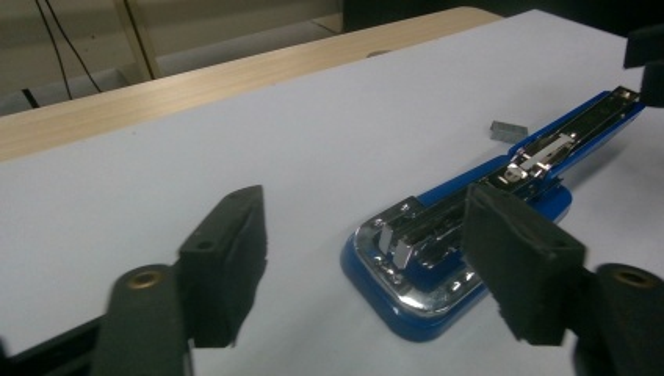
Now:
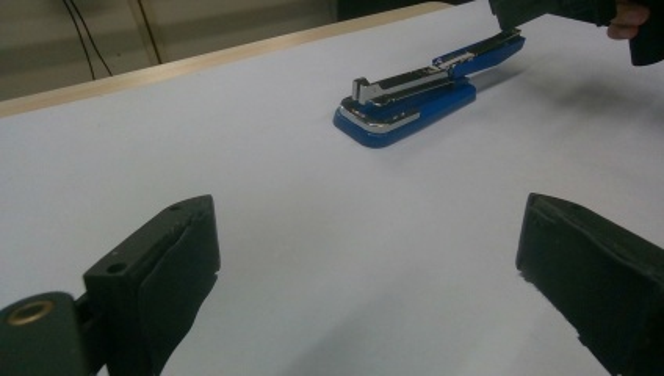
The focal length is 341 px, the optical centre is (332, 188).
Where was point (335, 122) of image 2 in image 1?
[345, 267]
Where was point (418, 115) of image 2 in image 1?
hidden
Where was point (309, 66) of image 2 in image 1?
[306, 123]
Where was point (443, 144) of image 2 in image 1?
hidden
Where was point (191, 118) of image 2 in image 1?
[100, 239]
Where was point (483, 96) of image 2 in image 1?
[578, 202]
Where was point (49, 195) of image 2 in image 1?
out of view
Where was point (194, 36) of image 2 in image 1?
[182, 19]
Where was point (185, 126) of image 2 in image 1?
[85, 259]
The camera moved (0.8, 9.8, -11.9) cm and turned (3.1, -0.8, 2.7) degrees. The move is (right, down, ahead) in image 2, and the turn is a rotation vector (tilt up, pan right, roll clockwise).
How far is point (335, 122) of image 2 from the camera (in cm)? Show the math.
Same point in image 1: (345, 267)
Lens distortion: small
With the camera's turn undone = (345, 267) rotated by (-3.1, 0.8, -2.7) degrees = (354, 286)
Disparity in y = 286 − 122 = 164 px
Pixels from centre = 286 − 188 = 98 px
Depth = (focal length × move down − pixels from centre × move ahead) / disparity = (341 × 9.8 − 98 × (-11.9)) / 164 = (3341.8 − (-1166.2)) / 164 = 4508 / 164 = 27.5 cm
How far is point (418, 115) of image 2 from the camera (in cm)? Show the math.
Same point in image 1: hidden, so can't triangulate
Depth by eye ≈ 26.6 cm
